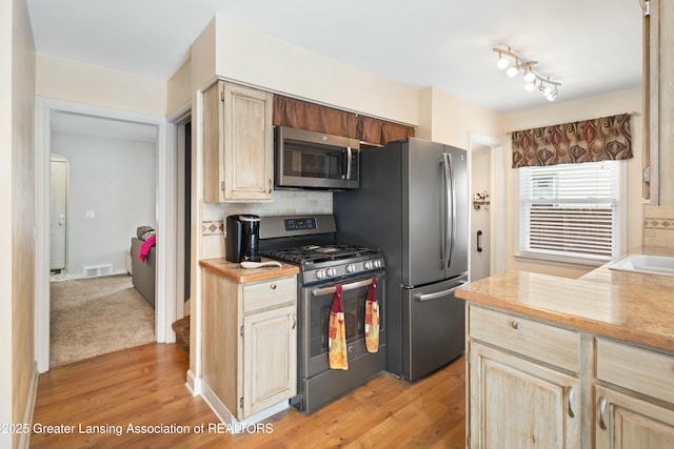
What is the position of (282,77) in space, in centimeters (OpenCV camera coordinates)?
(-38, -102, 231)

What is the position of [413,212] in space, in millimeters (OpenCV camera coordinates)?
(553, -84, 2416)

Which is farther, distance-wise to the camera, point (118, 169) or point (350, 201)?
point (118, 169)

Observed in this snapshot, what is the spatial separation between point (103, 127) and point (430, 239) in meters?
5.18

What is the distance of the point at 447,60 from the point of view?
262cm

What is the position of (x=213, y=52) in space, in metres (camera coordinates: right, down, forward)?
(-0.76, -1.06, 2.04)

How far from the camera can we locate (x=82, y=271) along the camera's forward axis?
564cm

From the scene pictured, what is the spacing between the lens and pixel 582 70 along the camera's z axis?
280 centimetres

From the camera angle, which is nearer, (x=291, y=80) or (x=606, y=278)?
(x=606, y=278)

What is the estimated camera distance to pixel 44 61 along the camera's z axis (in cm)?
251

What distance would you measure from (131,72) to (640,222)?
15.8 ft

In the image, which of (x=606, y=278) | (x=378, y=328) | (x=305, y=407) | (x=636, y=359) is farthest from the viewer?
(x=378, y=328)

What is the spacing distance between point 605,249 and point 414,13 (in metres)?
3.03

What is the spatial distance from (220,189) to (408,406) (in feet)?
6.04

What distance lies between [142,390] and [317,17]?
9.09ft

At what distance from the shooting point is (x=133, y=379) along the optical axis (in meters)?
2.51

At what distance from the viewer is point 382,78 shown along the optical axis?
2.96 m

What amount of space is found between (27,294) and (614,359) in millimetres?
2920

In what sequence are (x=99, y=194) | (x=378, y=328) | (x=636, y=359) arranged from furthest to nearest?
(x=99, y=194) > (x=378, y=328) > (x=636, y=359)

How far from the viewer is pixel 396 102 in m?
3.07

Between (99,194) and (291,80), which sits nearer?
(291,80)

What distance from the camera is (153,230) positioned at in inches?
209

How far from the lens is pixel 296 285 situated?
2.06 m
